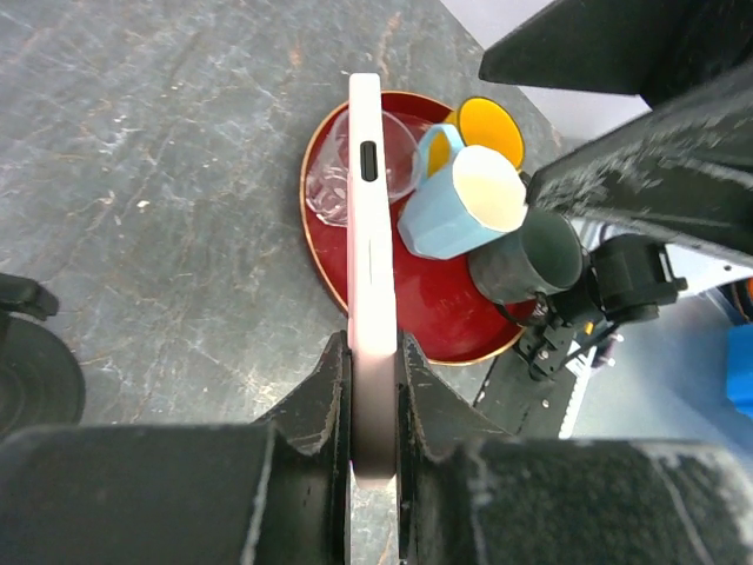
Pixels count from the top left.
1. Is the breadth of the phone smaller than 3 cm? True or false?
true
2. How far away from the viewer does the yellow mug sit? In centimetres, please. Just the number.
47.8
